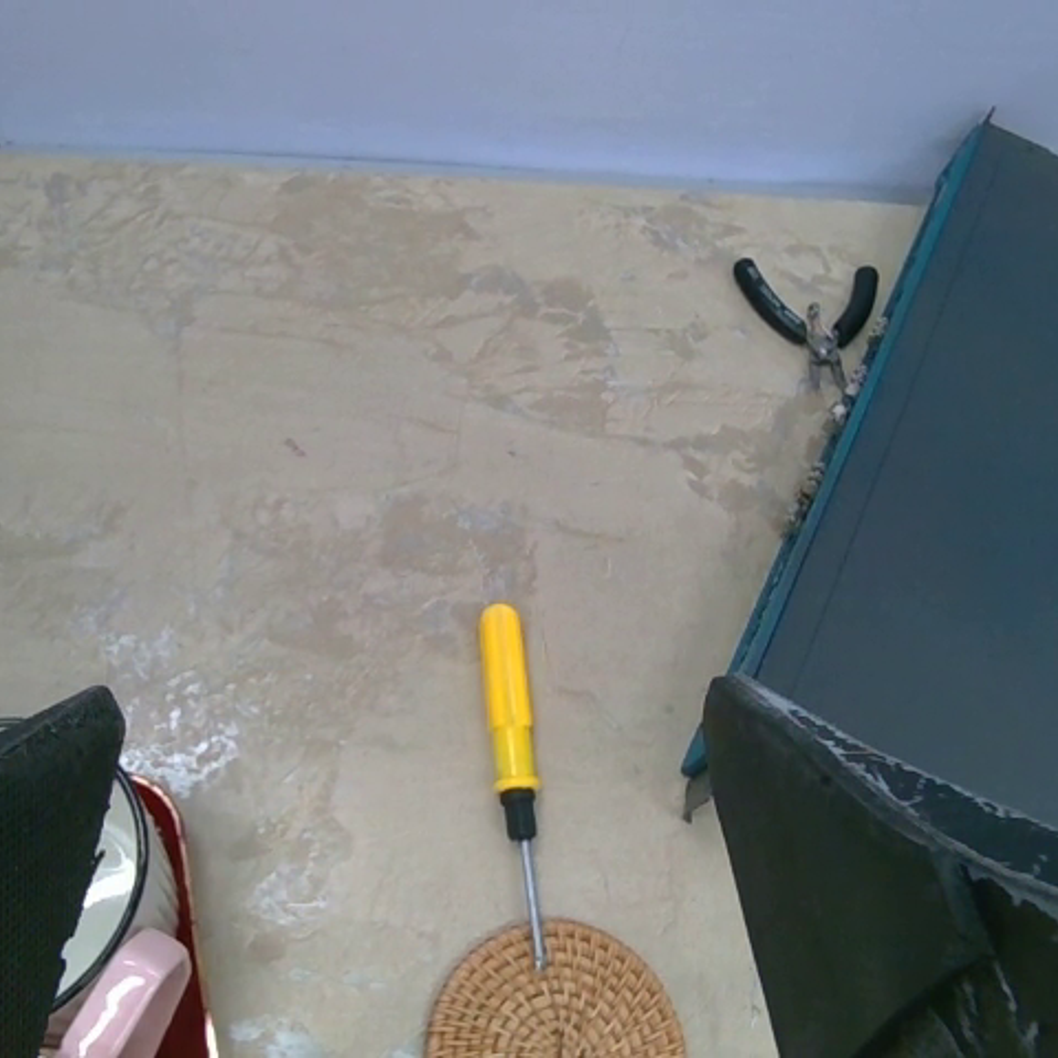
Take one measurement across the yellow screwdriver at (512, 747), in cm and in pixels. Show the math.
Actual span ~ 14.5 cm
Opposite edges: (498, 604), (536, 968)
Span in the image = sqrt((536 - 498)**2 + (968 - 604)**2) = 366 px
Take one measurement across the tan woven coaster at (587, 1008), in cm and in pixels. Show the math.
Actual span ~ 8.3 cm
Opposite edges: (444, 988), (662, 988)
Span in the image = 662 - 444 = 218 px
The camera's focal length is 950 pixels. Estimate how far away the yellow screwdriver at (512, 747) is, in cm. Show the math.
Depth = focal length * actual span / span in the image = 950 * 14.5 / 366 = 37.6 cm
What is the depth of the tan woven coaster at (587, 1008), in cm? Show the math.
Depth = focal length * actual span / span in the image = 950 * 8.3 / 218 = 36.2 cm
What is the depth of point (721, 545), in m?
0.456
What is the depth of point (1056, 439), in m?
0.457
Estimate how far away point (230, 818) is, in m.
0.372
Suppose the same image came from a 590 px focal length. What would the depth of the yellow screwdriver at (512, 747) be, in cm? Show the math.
Depth = focal length * actual span / span in the image = 590 * 14.5 / 366 = 23.4 cm
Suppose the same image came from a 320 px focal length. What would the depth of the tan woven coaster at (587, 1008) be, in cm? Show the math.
Depth = focal length * actual span / span in the image = 320 * 8.3 / 218 = 12.2 cm
